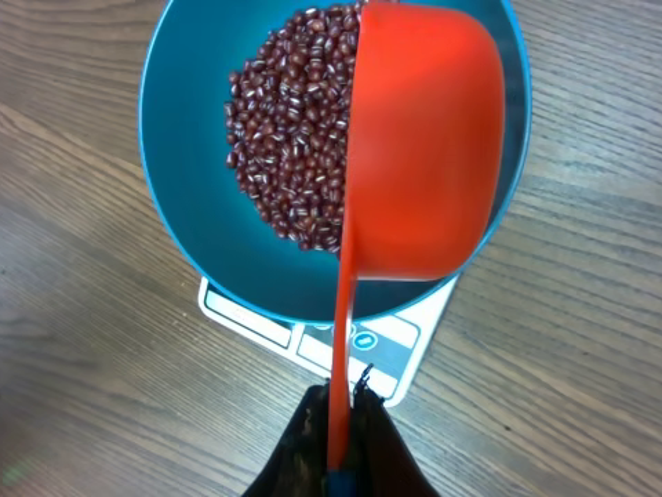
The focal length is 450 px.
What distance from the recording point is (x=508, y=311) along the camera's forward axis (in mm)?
260

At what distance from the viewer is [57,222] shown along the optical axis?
36.6 cm

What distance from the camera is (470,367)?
0.890ft

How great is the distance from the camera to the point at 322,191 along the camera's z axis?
0.230m

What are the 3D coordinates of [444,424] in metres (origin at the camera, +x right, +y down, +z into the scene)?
(0.072, 0.112, 0.281)

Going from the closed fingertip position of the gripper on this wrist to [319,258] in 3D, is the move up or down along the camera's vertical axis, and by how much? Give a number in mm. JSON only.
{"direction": "up", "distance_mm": 29}

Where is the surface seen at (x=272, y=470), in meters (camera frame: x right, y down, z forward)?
(-0.008, 0.030, 0.062)

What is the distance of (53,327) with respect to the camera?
1.252 feet

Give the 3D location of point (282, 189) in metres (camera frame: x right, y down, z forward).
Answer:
(-0.026, -0.031, 0.238)

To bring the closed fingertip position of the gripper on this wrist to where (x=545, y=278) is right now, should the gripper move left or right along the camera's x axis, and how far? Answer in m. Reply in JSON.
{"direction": "right", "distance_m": 0.119}

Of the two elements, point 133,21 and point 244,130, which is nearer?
point 244,130

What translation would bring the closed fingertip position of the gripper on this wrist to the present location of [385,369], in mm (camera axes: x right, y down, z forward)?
(29, 39, 176)

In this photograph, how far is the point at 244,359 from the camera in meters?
0.323

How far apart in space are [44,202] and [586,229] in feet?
1.292

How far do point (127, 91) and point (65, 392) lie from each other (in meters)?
0.254

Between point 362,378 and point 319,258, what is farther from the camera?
point 362,378

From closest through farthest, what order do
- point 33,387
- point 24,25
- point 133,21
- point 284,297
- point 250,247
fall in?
1. point 284,297
2. point 250,247
3. point 133,21
4. point 24,25
5. point 33,387

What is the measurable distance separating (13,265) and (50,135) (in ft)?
0.385

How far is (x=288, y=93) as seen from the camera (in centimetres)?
22.6

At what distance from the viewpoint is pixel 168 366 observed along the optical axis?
34.7 centimetres

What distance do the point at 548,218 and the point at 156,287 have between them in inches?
10.80

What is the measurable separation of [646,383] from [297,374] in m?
0.212

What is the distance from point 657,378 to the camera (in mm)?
238

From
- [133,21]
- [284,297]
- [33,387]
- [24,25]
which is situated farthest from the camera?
[33,387]

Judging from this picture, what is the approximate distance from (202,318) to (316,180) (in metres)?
0.159

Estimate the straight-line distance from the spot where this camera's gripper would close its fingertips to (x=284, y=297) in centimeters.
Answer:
11.6

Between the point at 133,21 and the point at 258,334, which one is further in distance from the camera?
the point at 133,21
